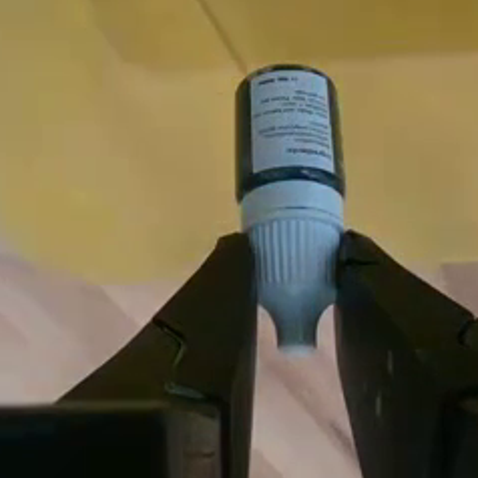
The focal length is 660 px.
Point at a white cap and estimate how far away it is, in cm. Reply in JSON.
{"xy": [294, 207], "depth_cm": 10.2}
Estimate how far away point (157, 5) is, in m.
0.17
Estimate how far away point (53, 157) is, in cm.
20.0
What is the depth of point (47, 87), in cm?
18.5
